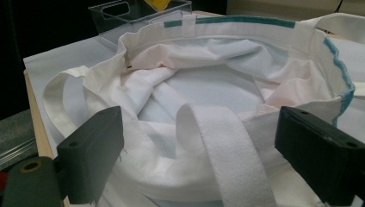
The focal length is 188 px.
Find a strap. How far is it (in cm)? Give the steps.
Pixel: (232, 159)
Opposite edges: (211, 163), (255, 148)
Size in the image = sqrt((255 - 211)^2 + (163 - 148)^2) = 46 px
Real size ≈ 2.2 cm
Distance = focal length * real size / size in the image = 188 * 2.2 / 46 = 9.0 cm
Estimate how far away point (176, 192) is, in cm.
12.8
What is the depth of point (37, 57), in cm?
47.3
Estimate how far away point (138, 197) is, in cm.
16.3
